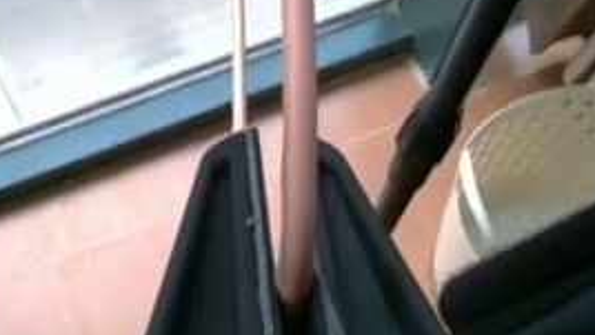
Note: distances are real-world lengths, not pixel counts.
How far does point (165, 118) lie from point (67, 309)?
384 mm

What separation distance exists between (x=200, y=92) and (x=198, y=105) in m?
0.031

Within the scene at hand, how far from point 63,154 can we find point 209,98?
0.287 metres

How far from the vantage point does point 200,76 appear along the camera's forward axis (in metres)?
1.342

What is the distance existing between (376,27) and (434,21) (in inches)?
5.54

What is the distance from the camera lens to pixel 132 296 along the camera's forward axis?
119.2cm

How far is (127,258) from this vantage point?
4.014 feet

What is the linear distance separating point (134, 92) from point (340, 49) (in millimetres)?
409

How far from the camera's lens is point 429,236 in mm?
1335

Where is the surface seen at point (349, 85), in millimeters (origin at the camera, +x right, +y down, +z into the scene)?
(98, -161, 1460)

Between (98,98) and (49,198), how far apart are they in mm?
201

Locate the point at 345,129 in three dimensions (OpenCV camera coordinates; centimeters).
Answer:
(8.7, -7.2, 141.5)

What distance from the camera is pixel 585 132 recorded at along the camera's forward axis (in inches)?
46.47

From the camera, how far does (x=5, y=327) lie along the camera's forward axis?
1142 mm

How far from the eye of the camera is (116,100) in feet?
4.261

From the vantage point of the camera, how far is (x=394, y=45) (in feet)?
4.763

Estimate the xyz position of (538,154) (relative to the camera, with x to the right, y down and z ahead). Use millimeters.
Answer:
(389, -21, 1237)

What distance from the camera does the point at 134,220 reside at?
4.131ft
